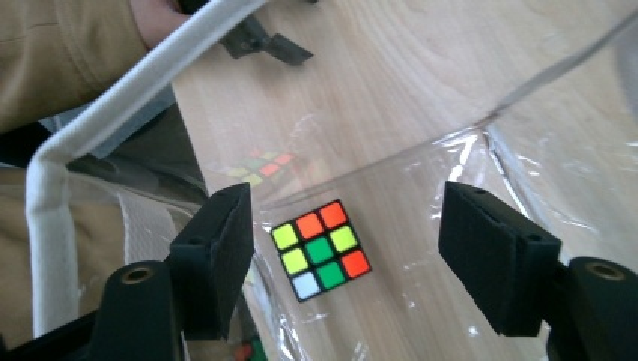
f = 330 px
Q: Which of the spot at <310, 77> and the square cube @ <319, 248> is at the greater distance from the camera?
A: the spot at <310, 77>
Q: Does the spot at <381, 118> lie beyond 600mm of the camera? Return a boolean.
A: false
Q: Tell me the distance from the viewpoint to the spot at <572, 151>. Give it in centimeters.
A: It's about 28.0cm away.
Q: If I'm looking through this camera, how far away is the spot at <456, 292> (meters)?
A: 0.270m from the camera.
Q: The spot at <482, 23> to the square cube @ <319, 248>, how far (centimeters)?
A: It comes to 26.1cm.
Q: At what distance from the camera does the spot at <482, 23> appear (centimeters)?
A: Roughly 30.6cm.
